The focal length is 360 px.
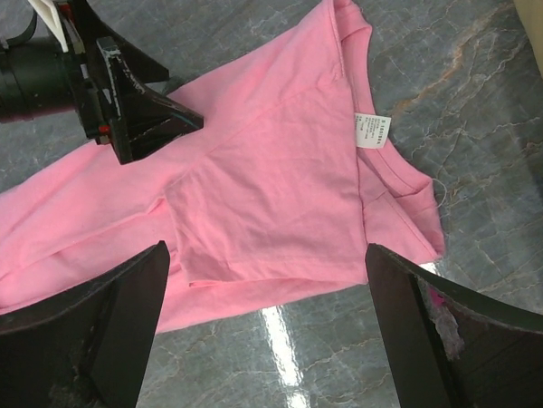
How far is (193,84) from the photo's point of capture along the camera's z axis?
13.97 inches

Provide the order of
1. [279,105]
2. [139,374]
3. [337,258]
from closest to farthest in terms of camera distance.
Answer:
[139,374]
[337,258]
[279,105]

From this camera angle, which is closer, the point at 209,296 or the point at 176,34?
the point at 209,296

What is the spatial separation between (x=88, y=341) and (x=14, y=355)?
0.03m

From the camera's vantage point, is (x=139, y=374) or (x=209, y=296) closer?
(x=139, y=374)

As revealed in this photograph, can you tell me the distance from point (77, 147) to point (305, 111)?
0.928 ft

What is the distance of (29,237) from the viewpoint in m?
0.42

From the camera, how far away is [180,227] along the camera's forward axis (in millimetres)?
354

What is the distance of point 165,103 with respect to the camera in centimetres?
29.6

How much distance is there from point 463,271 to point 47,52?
371mm

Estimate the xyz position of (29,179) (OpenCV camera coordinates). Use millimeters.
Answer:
(-291, -29, 420)

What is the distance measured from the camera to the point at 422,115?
12.31 inches

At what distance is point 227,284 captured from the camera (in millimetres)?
350

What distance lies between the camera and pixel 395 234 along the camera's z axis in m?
0.29

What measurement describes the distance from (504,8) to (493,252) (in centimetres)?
20.6

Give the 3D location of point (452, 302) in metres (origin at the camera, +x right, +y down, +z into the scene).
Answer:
(0.043, 0.023, 0.084)

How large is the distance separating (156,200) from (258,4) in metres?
0.23

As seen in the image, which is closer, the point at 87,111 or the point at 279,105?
the point at 87,111

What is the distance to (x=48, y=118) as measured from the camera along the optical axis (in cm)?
44.0

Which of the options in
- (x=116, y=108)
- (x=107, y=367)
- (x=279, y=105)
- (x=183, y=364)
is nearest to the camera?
(x=107, y=367)

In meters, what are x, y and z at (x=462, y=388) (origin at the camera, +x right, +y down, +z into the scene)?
(0.041, 0.040, 0.076)

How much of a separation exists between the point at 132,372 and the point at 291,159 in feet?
0.83

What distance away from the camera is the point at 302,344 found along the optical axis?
1.104 ft
